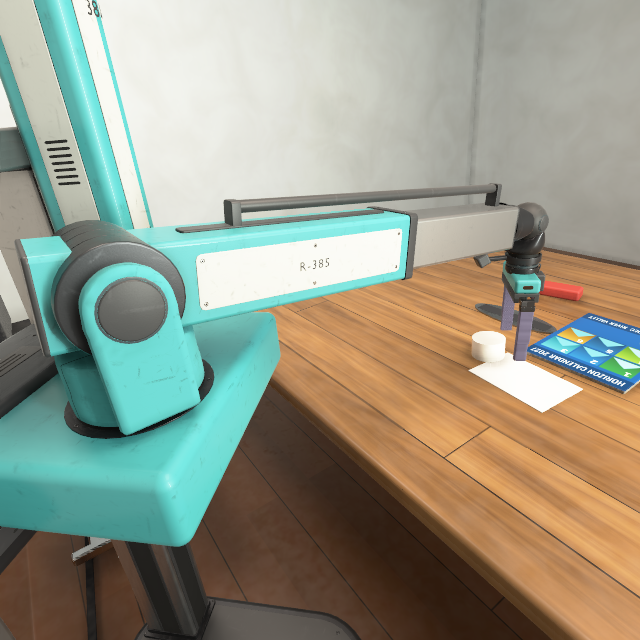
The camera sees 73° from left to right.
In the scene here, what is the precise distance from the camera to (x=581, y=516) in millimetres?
683

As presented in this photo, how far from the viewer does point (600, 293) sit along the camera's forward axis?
139.5 centimetres

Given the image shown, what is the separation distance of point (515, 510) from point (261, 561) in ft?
3.422

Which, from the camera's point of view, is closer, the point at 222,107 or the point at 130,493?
the point at 130,493

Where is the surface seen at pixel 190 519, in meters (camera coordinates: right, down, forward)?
(-0.121, 0.186, 0.405)

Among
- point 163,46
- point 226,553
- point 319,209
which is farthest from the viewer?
point 319,209

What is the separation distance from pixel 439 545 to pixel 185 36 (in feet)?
9.821

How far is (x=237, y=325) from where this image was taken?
2.070 ft

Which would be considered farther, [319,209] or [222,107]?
[319,209]

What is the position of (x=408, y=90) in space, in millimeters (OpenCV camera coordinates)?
(755, -1958, 3707)

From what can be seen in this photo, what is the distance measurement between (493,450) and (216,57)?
2.902 meters

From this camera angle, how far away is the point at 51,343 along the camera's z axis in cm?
38.5

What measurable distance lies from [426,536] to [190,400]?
4.401 ft

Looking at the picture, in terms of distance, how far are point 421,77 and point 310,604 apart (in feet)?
12.874

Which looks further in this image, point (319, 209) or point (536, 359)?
point (319, 209)

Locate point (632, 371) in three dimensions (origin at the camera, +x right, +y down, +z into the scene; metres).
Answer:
(0.714, 0.118, 0.993)

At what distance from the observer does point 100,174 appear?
1.738 ft

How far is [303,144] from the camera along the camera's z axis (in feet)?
10.851

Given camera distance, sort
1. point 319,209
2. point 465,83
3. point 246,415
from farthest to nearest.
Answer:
1. point 465,83
2. point 319,209
3. point 246,415

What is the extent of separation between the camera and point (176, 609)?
3.146 feet

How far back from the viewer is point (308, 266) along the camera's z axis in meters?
0.523

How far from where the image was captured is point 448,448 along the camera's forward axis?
0.838 m

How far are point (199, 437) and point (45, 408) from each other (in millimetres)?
194
